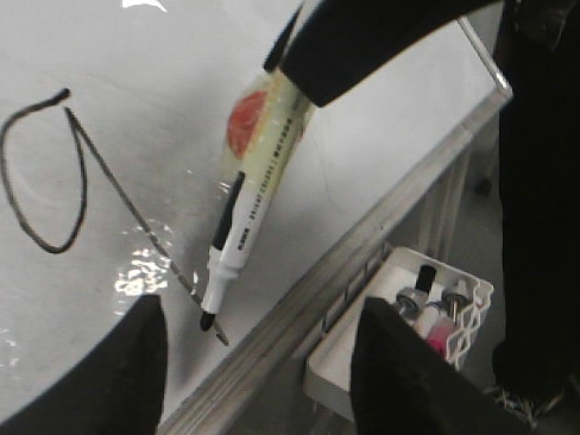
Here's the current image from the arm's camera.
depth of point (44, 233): 21.4 cm.
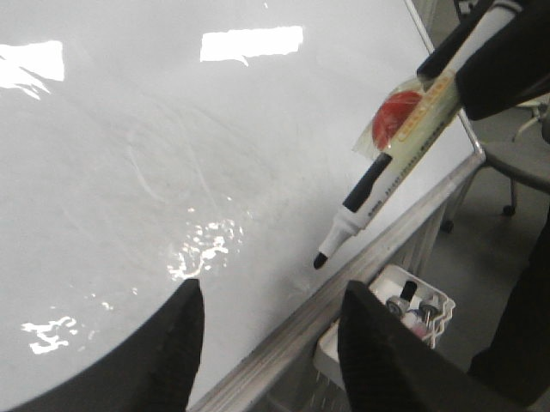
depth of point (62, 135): 19.4 cm.
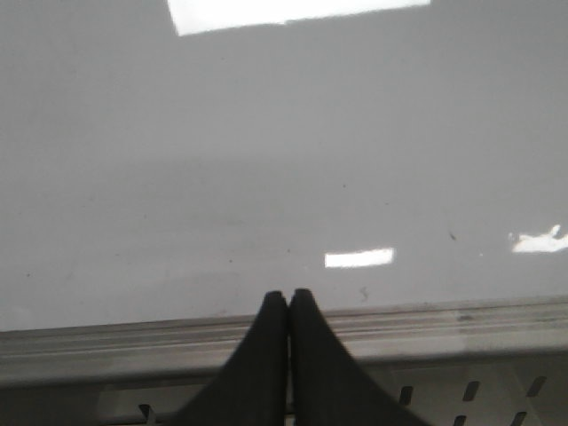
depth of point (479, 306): 16.7 cm.
